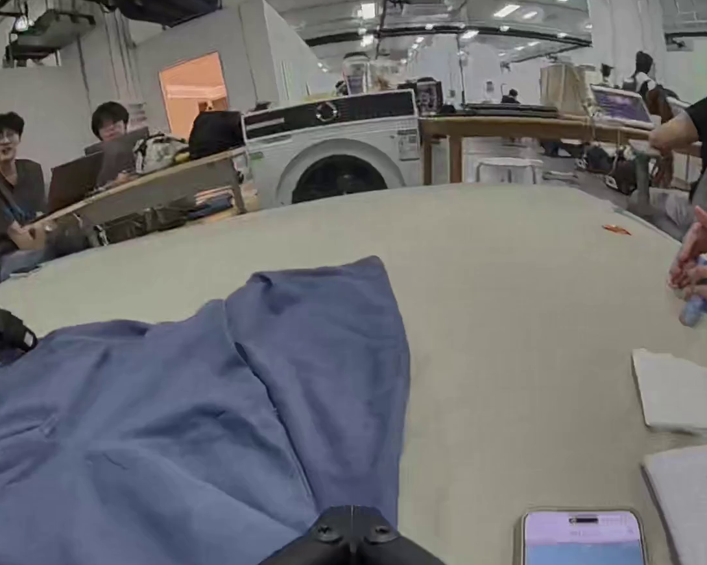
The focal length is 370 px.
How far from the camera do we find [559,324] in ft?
1.031

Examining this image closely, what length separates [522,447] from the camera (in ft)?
0.653

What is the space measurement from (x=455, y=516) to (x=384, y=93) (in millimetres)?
1242

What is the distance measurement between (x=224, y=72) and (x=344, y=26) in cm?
302.9

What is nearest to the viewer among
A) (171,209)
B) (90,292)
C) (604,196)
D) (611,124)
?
(90,292)

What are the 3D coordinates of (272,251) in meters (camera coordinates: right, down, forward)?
(-0.137, -0.055, 0.622)

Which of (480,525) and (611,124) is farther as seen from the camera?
(611,124)

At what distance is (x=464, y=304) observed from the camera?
370 millimetres

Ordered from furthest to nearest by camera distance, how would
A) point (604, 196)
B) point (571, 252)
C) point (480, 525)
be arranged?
1. point (604, 196)
2. point (571, 252)
3. point (480, 525)

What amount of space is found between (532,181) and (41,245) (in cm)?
272.5

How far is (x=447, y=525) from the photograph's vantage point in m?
0.161

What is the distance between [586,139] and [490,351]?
1267mm

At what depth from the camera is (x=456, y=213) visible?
702mm

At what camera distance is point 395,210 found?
0.771 metres

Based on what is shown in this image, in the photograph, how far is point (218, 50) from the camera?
16.780ft

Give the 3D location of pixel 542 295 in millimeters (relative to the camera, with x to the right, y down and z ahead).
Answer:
(206, 8, 370)

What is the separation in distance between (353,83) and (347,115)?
19.5 centimetres

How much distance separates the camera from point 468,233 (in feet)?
1.909

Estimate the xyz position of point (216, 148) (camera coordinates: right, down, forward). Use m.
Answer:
(-0.478, -0.491, 1.217)

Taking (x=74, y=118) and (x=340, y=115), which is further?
(x=74, y=118)

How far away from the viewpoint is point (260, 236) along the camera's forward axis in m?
0.737

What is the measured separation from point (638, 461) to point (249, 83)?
21.338ft
